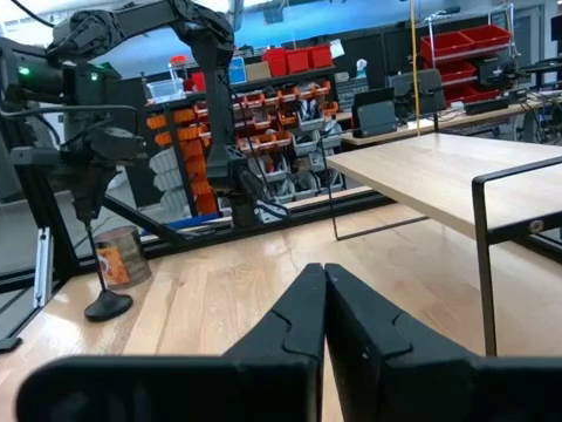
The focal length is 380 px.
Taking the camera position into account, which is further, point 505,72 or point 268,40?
point 268,40

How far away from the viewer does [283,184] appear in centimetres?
251.7

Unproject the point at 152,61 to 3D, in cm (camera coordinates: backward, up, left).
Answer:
(-405.8, 159.5, 136.9)

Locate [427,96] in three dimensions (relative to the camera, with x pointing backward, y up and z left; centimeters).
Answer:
(-289.0, 87.5, -112.8)

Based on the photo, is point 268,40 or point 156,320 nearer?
point 156,320

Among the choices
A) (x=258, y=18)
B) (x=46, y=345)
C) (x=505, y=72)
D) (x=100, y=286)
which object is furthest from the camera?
(x=258, y=18)

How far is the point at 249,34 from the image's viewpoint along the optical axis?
397.3 centimetres

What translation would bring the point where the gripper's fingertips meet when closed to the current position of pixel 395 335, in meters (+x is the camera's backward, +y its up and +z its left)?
(0.045, -0.002, -0.008)

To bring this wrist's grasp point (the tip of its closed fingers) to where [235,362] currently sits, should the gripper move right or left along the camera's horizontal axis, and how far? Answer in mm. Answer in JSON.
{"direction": "left", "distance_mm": 16}

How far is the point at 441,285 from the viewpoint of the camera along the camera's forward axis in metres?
0.456

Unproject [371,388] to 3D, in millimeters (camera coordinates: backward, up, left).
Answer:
(-63, -30, -15)

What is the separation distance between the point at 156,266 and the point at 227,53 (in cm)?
42.1

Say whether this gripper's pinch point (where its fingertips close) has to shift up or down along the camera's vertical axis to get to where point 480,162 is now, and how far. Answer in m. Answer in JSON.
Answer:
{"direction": "up", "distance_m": 0.071}

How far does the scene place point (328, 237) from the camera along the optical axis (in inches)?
27.03

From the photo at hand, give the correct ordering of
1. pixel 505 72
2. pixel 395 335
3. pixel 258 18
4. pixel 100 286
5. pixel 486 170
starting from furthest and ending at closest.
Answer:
pixel 258 18 → pixel 505 72 → pixel 100 286 → pixel 486 170 → pixel 395 335

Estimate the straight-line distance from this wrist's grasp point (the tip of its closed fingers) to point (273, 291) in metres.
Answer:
0.432

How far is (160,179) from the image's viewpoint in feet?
9.668

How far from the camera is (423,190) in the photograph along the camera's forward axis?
0.346 m

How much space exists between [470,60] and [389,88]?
2222 millimetres

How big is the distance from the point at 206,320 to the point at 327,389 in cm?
21.0

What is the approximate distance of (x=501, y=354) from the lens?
33.0cm

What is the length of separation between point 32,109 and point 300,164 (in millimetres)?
2114

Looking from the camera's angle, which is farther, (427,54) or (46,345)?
(427,54)

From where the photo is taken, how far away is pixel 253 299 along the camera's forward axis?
520 mm

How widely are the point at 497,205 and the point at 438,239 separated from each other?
12.81 inches

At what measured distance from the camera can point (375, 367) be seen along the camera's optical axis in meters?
0.061
